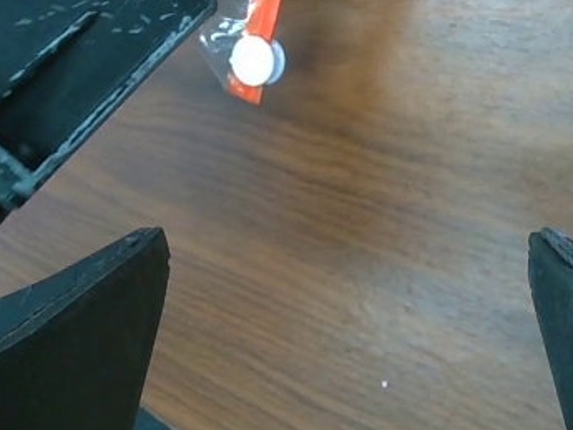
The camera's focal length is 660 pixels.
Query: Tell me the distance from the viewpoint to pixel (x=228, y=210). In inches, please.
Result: 11.2in from the camera.
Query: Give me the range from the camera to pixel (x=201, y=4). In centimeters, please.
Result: I'd say 20.3cm.
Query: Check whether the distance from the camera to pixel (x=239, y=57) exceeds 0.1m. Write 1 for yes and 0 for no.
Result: 1
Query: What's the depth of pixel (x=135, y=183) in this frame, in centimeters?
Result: 32.8cm, roughly.
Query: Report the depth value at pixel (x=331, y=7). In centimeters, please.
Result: Depth: 24.1cm.
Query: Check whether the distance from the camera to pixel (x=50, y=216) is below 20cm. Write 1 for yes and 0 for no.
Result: 0
